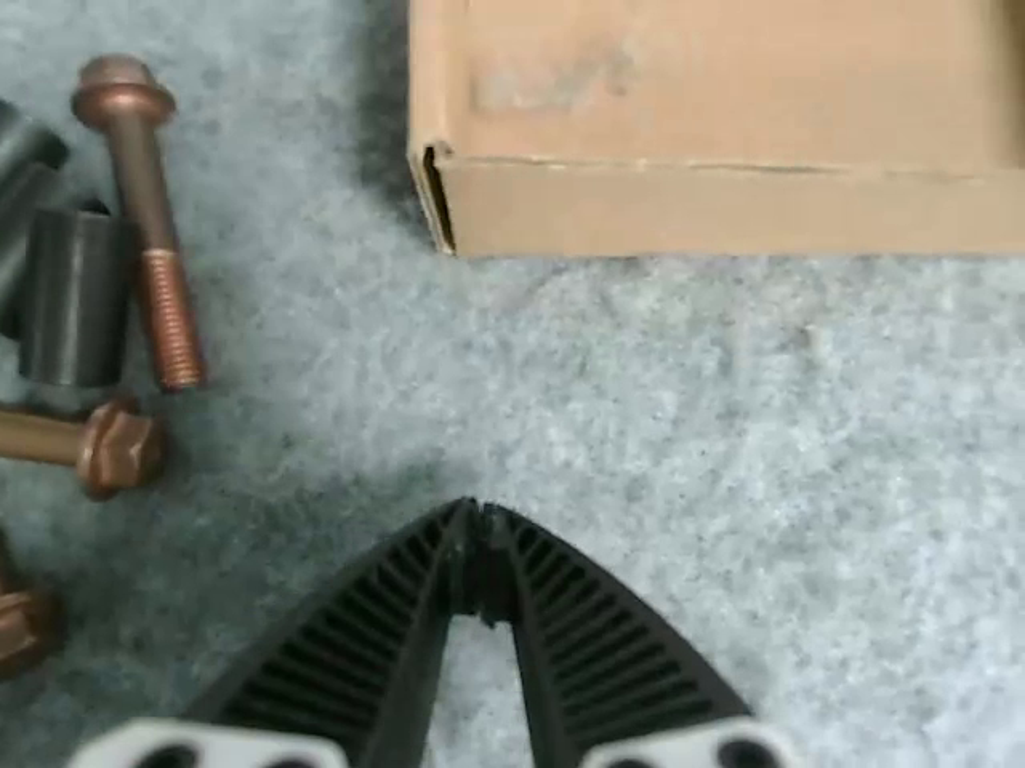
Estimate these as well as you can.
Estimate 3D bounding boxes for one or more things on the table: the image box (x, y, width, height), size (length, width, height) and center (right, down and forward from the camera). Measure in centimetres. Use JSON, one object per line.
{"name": "dark metal cylinder", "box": [19, 210, 120, 179], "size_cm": [3.3, 1.9, 1.5], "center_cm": [-8.5, -1.6, 14.6]}

